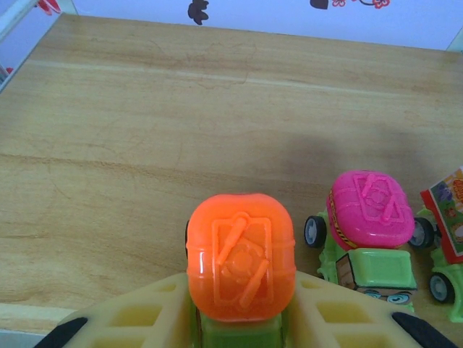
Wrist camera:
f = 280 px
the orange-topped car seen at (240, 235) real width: 0.025 m
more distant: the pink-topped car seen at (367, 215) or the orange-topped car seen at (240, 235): The pink-topped car
